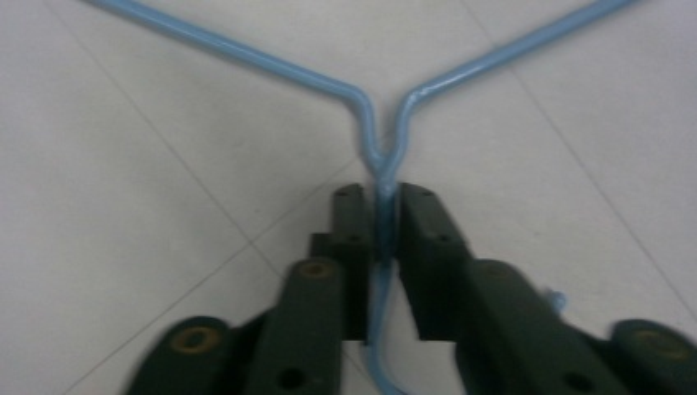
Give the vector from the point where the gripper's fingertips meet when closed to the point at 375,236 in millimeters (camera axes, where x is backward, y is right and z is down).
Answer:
(20, -2, 4)

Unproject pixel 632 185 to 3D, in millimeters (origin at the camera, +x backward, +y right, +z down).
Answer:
(-104, 84, -3)

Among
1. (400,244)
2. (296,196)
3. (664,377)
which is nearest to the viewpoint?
(664,377)

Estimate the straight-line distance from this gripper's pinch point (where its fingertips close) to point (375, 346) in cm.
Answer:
4.1

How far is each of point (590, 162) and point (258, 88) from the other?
0.099m

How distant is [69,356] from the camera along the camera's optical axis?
118mm

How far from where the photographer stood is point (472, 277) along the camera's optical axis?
0.210 feet

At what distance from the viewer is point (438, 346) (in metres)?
0.114

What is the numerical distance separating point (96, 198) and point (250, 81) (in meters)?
0.061

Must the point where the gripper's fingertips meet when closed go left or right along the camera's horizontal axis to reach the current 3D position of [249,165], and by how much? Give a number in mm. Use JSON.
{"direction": "left", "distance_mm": 38}

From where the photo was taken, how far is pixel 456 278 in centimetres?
6.9

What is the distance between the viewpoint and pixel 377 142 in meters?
0.104

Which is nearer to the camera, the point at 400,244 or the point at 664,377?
the point at 664,377

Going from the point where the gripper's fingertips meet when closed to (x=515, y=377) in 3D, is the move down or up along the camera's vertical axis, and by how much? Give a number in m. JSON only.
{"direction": "down", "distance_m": 0.018}

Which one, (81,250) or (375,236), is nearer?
(375,236)

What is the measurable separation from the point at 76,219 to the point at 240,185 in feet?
0.177

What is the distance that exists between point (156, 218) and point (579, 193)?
0.128 meters

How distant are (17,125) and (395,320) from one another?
0.425 feet

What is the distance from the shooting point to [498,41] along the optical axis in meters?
0.100

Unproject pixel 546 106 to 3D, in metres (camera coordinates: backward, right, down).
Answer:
(-0.102, 0.057, -0.026)

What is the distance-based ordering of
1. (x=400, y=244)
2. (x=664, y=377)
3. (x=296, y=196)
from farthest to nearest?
(x=296, y=196), (x=400, y=244), (x=664, y=377)

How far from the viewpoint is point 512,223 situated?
107mm

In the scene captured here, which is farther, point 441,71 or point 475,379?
point 441,71

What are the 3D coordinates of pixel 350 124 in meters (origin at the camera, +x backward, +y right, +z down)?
(-0.104, 0.001, -0.021)

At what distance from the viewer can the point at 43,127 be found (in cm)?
10.7

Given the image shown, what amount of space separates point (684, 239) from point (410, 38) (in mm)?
101

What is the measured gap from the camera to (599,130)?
10.2cm
